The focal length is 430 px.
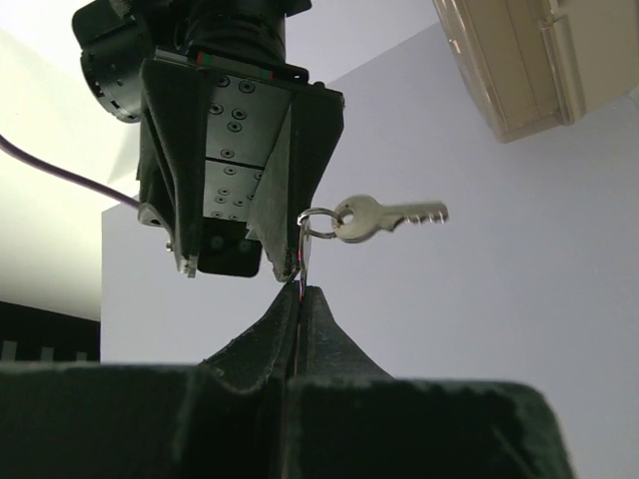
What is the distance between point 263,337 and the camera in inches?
3.69

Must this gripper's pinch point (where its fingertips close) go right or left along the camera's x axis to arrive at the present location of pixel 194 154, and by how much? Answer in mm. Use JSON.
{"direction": "left", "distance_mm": 37}

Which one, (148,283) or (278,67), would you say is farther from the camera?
(148,283)

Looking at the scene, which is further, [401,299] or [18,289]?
[18,289]

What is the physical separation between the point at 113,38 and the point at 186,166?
158mm

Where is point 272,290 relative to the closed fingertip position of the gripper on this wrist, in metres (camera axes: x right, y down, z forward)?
(-0.094, 0.089, 0.755)

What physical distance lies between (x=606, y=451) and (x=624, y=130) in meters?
0.49

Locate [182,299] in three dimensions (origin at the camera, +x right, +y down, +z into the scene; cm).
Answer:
(-32.3, 14.2, 101.7)

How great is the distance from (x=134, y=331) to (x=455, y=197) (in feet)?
2.70

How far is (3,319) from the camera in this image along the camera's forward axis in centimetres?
143.7

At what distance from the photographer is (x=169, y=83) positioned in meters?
0.15

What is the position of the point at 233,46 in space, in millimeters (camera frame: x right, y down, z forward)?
(-40, -90, 202)

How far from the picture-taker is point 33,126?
0.95 metres

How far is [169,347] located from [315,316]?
0.98 m

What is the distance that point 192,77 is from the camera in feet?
0.51

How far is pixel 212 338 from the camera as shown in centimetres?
94.8

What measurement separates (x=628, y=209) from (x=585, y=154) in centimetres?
11.1

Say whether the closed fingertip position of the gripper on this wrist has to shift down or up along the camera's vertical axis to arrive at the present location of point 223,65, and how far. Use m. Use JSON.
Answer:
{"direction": "up", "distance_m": 0.085}

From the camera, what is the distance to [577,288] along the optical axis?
2.144 feet

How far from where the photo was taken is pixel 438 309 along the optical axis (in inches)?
29.28

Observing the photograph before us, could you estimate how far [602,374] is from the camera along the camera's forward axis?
61.1 centimetres

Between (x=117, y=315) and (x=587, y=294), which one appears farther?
(x=117, y=315)

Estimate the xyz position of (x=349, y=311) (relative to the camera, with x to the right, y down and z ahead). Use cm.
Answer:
(5.8, 13.8, 82.0)

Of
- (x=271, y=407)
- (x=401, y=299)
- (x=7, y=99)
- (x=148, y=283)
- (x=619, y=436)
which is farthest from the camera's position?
(x=148, y=283)

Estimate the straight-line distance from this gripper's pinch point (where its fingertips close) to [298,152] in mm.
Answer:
51

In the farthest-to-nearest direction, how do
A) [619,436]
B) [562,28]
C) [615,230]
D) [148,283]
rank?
1. [148,283]
2. [615,230]
3. [619,436]
4. [562,28]

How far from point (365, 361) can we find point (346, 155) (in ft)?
2.82
